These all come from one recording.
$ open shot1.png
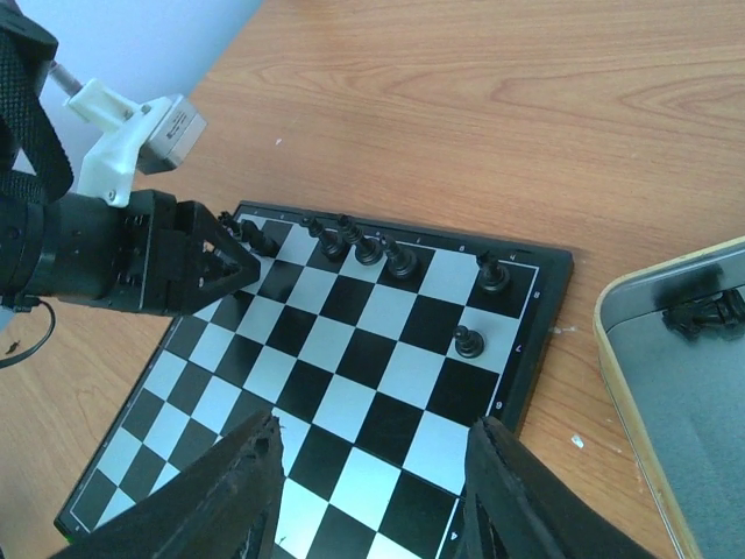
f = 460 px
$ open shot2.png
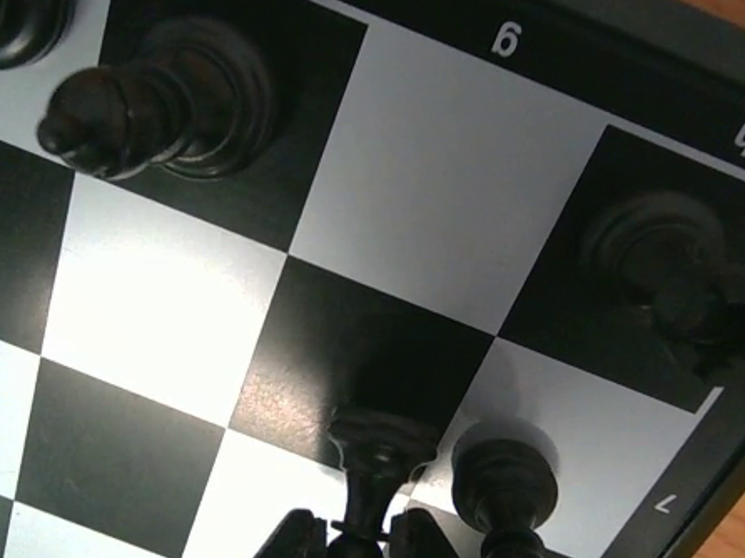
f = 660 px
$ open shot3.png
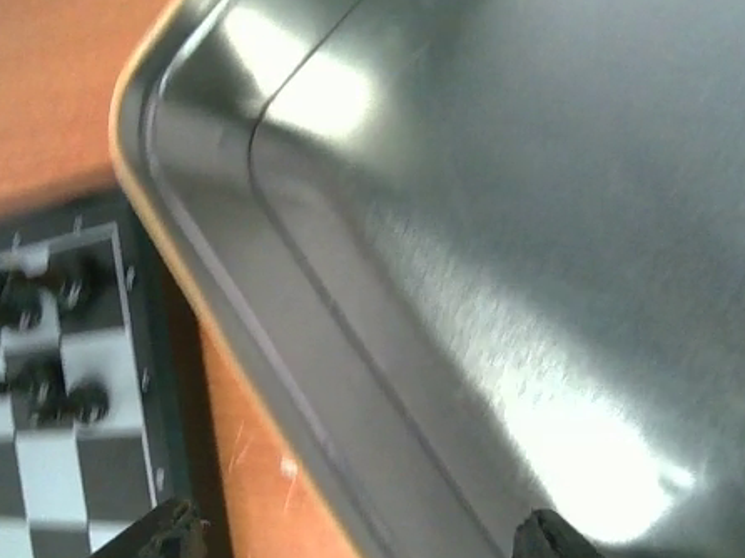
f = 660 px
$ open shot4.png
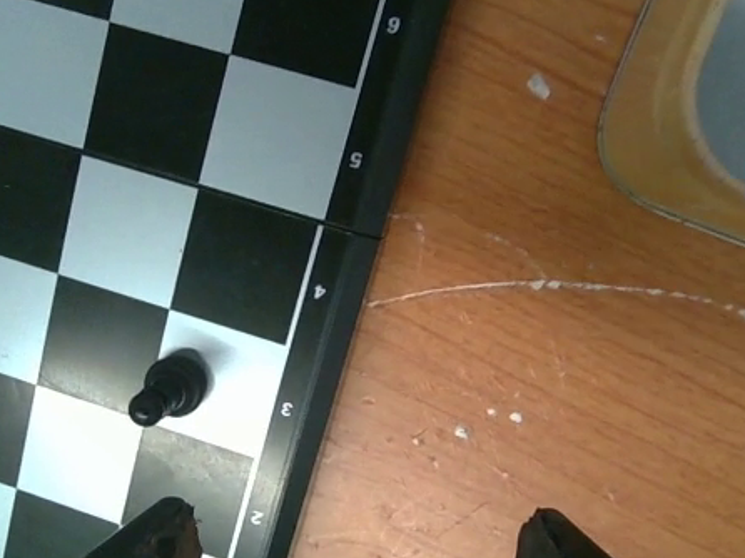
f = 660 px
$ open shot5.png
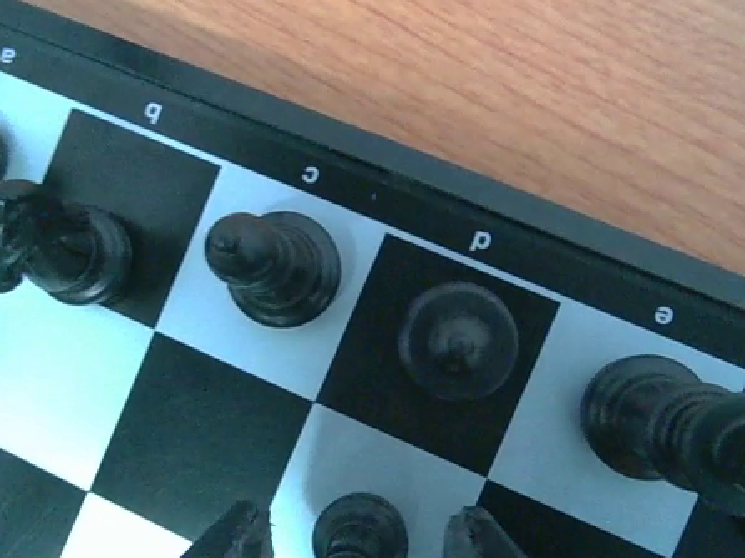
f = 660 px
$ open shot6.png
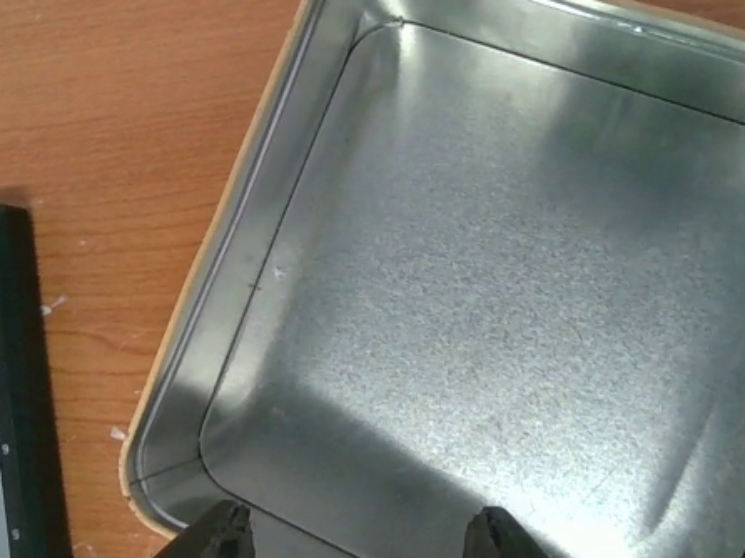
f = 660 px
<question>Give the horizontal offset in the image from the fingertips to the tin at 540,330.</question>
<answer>Right 59 millimeters</answer>
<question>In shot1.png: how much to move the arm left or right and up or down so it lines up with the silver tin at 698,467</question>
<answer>Right 139 millimeters, down 90 millimeters</answer>
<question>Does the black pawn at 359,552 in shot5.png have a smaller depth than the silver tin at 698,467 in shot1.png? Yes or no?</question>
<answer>Yes</answer>
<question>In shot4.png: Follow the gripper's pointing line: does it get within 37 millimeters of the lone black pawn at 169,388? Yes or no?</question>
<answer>No</answer>
